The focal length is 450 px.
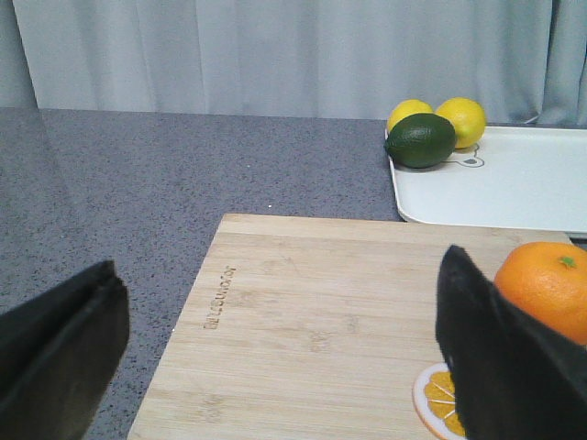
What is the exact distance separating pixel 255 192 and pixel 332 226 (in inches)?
5.13

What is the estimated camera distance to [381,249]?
406mm

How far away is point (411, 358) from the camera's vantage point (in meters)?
0.304

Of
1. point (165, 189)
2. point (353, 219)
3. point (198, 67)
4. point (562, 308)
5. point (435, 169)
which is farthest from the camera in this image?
point (198, 67)

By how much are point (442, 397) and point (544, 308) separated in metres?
0.089

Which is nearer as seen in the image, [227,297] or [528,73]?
[227,297]

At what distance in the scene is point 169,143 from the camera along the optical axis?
0.656m

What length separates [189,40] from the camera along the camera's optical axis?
2.293 feet

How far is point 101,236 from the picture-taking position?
1.500 feet

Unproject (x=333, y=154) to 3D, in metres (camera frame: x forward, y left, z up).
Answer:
(0.622, -0.054, 0.063)

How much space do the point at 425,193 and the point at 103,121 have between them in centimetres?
52.2

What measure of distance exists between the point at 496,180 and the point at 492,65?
22.2 cm

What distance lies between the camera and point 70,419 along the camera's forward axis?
0.078 m

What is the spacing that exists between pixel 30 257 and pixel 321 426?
32.3cm

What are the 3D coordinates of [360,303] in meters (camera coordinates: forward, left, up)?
(0.348, -0.051, -0.081)

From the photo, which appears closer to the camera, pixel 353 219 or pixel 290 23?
pixel 353 219

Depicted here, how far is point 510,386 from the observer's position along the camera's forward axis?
0.253 feet

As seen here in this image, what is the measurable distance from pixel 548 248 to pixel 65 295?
0.320 m

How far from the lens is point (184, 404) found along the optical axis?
0.906ft

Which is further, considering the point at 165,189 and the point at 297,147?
the point at 297,147

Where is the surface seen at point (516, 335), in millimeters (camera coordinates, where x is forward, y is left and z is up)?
(76, -37, -23)

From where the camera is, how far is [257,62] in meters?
0.706

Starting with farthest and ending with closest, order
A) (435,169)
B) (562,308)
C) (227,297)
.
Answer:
(435,169)
(227,297)
(562,308)
